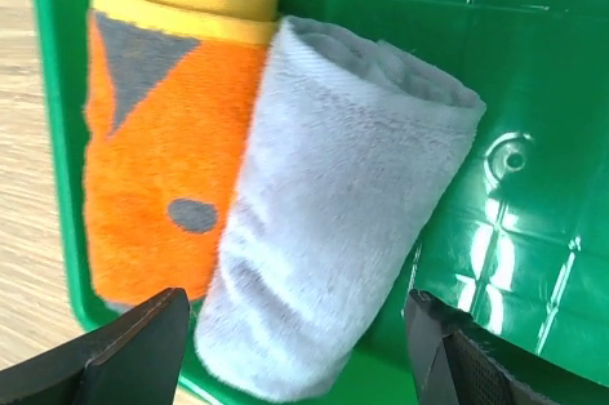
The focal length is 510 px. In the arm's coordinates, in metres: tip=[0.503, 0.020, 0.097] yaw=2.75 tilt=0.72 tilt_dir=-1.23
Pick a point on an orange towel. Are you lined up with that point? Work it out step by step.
Orange towel: at (177, 44)
Going straight down, the gripper lands at: (334, 264)
Offset right in the picture: about -0.058 m
Offset up in the picture: about 0.069 m
Picture right, in the arm's axes = (cos(yaw), sin(yaw)) = (cos(2.75), sin(2.75)) = (-0.924, 0.382)
Picture up, in the arm's axes = (-sin(yaw), cos(yaw)) = (-0.382, -0.924)
Move = offset right * picture right + offset up * picture up = -0.058 * (-0.924, 0.382) + 0.069 * (-0.382, -0.924) = (0.027, -0.086) m
Target = tip + move = (0.503, 0.020) + (0.027, -0.086) = (0.530, -0.066) m
Distance to move = sqrt(0.027^2 + (-0.086)^2) = 0.090 m
Lined up (within 0.02 m)? 0.090 >= 0.02, so no
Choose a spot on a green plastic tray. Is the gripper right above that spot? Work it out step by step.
Green plastic tray: at (569, 234)
Going straight down, the gripper lands at: (334, 264)
Offset right in the picture: about 0.067 m
Offset up in the picture: about 0.006 m
Picture right, in the arm's axes = (cos(yaw), sin(yaw)) = (cos(2.75), sin(2.75)) = (-0.924, 0.382)
Picture up, in the arm's axes = (-sin(yaw), cos(yaw)) = (-0.382, -0.924)
Move = offset right * picture right + offset up * picture up = 0.067 * (-0.924, 0.382) + 0.006 * (-0.382, -0.924) = (-0.064, 0.020) m
Target = tip + move = (0.503, 0.020) + (-0.064, 0.020) = (0.439, 0.040) m
Distance to move = sqrt((-0.064)^2 + 0.020^2) = 0.067 m
Lined up (within 0.02 m)? 0.067 >= 0.02, so no
